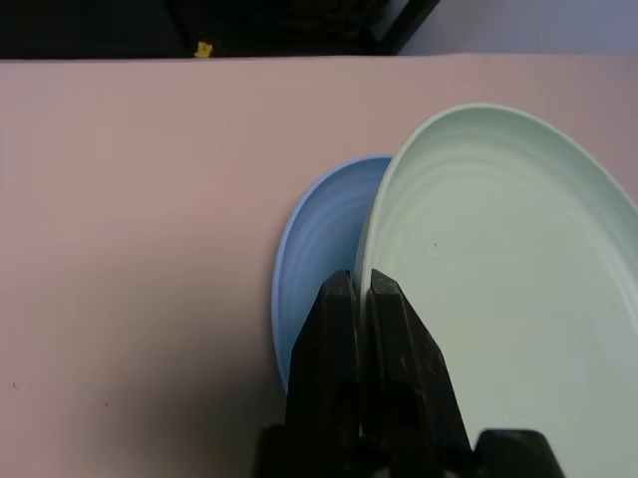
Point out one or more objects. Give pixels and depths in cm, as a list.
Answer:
- green plate [518, 259]: 18.5 cm
- blue plate [324, 234]: 21.3 cm

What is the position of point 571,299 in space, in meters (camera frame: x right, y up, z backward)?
(0.123, -0.029, -0.188)

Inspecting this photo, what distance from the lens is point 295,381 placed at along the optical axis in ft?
0.255

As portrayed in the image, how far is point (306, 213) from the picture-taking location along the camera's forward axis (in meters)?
0.210

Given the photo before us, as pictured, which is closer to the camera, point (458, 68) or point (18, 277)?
point (18, 277)

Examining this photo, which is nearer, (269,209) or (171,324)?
(171,324)

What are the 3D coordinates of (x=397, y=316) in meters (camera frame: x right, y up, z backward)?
(0.019, -0.019, -0.096)

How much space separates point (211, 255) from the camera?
7.28 inches

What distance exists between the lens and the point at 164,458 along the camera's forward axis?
0.141m

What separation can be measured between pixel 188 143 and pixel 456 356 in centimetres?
16.7

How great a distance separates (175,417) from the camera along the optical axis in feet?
0.486

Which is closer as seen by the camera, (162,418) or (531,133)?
(162,418)

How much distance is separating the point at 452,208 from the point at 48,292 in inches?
6.67

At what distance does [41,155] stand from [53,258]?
5.0 cm

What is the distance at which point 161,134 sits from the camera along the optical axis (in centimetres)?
20.3

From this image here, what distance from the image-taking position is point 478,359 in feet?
0.527

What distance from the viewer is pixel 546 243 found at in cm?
19.3

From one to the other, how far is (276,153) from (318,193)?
4.0 cm
